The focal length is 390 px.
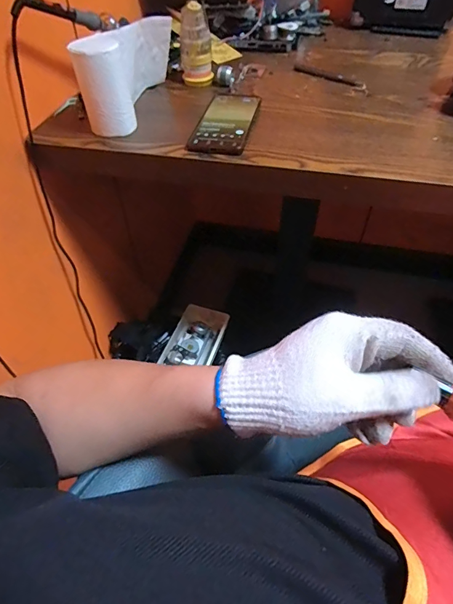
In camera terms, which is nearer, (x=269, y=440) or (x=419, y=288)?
(x=269, y=440)

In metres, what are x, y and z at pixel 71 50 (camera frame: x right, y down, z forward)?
(-0.176, -0.286, 0.438)

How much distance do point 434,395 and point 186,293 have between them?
1.283 m

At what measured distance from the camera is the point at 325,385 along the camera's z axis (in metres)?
0.251

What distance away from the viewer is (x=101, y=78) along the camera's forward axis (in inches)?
18.32

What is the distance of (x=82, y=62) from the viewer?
45.0 cm

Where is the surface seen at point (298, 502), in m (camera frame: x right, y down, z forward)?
(0.048, 0.135, 0.261)

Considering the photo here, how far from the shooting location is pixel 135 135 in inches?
21.19

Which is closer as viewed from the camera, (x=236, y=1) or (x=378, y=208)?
(x=236, y=1)

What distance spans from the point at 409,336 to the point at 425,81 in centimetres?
57.1

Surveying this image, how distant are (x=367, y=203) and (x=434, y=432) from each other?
97.9 cm

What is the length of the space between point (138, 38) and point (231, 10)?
0.309m

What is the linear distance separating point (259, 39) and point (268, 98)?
9.81 inches

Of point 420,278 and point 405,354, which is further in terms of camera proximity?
point 420,278

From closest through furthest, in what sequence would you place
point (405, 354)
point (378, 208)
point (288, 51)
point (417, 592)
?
point (417, 592)
point (405, 354)
point (288, 51)
point (378, 208)

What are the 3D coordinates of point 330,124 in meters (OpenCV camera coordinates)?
(0.145, -0.246, 0.535)

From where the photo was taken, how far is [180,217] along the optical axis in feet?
3.574

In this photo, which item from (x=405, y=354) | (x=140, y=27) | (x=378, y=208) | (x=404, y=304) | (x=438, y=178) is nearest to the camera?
(x=405, y=354)

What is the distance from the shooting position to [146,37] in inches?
21.58

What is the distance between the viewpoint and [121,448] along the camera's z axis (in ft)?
1.046

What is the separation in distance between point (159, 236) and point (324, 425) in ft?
2.787

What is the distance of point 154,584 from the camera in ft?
0.551

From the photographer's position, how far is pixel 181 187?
101.2cm
